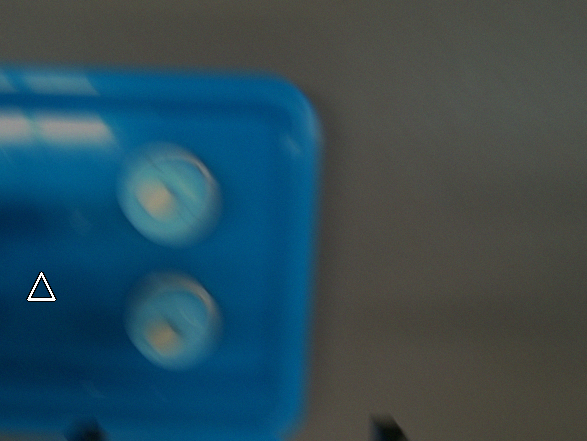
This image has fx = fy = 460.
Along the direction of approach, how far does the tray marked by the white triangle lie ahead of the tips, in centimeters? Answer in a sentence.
I'd say 19.1 centimeters.

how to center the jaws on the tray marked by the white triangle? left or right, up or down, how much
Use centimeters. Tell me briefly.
Approximately 16.2 centimeters to the left and 2.1 centimeters up.

